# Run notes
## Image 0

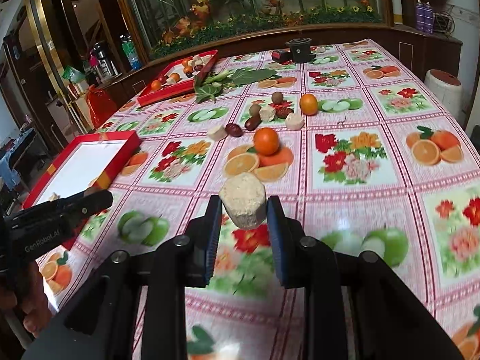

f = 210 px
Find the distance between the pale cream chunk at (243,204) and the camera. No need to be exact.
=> 0.11m
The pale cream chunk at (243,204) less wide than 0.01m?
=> no
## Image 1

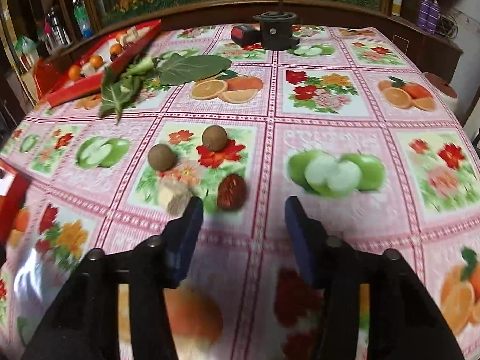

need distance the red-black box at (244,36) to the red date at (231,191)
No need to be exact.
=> 0.30m
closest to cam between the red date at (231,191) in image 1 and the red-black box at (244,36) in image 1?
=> the red date
